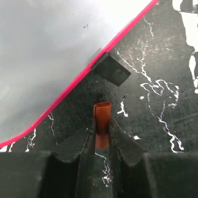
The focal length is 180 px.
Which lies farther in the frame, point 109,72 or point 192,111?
point 192,111

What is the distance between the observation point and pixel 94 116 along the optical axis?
139 mm

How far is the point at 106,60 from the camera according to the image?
9.9cm

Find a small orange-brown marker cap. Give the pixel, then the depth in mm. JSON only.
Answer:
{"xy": [102, 115], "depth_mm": 136}

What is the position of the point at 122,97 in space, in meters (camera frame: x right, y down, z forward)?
(0.020, -0.002, 0.152)

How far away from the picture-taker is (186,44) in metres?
0.14

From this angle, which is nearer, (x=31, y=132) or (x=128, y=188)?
(x=128, y=188)

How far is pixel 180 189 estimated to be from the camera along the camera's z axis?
3.0 centimetres

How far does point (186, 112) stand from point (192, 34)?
69mm

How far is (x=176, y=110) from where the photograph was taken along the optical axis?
6.31 inches

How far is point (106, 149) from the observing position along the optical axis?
177 mm

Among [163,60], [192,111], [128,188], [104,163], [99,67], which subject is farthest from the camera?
[104,163]

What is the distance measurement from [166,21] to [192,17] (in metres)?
0.02

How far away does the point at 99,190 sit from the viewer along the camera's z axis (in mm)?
203

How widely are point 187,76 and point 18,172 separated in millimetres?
148

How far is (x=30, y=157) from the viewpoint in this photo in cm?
3.5

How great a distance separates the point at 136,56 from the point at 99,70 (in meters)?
0.05

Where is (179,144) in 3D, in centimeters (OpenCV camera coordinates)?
(8.2, 4.6, 17.8)
